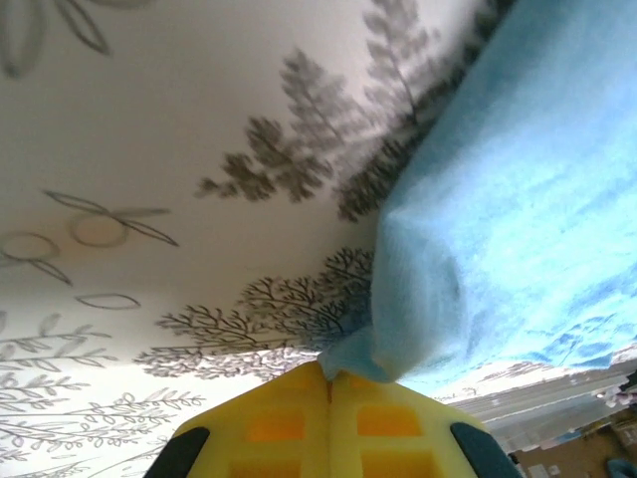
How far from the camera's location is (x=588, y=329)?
12.5 centimetres

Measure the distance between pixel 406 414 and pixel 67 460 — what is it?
0.362 ft

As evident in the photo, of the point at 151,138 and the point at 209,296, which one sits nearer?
the point at 151,138

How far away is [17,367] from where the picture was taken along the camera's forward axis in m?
0.071

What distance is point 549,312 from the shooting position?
0.348 ft

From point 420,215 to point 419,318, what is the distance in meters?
0.019

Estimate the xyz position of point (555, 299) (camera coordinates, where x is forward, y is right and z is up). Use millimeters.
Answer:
(100, 61, -16)

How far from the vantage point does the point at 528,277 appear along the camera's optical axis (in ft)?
0.281

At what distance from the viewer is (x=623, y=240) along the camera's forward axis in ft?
0.276

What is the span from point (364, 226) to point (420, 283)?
0.044 feet

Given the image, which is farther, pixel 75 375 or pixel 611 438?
pixel 611 438

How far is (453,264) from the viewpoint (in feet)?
0.226

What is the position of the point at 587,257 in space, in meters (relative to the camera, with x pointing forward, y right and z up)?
(0.086, 0.060, -0.004)

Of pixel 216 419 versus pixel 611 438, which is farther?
pixel 611 438

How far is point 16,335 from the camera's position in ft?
0.209

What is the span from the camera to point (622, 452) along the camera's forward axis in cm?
149.7

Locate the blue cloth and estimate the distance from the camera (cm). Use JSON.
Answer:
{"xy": [498, 229], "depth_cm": 6.8}

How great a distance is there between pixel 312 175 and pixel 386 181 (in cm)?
1.3
